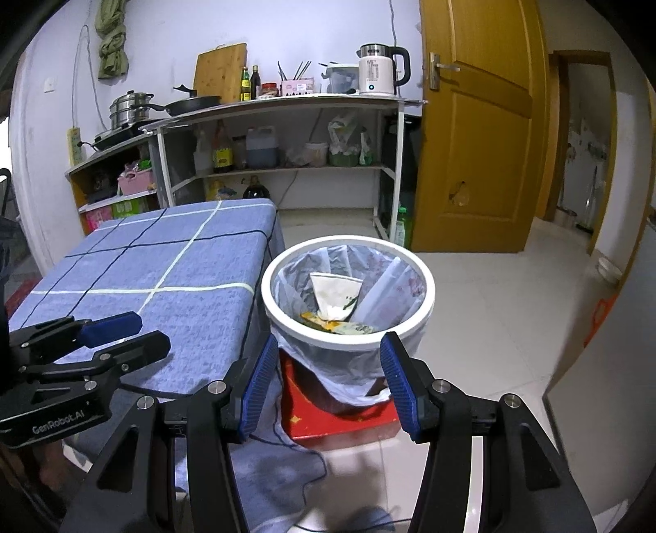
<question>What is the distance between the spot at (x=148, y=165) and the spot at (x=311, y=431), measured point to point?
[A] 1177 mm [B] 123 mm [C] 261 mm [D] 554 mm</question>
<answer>A</answer>
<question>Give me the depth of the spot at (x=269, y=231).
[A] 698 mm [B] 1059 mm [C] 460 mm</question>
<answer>C</answer>
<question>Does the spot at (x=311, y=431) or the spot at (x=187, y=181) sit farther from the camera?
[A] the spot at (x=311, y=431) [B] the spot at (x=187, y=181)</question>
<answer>B</answer>
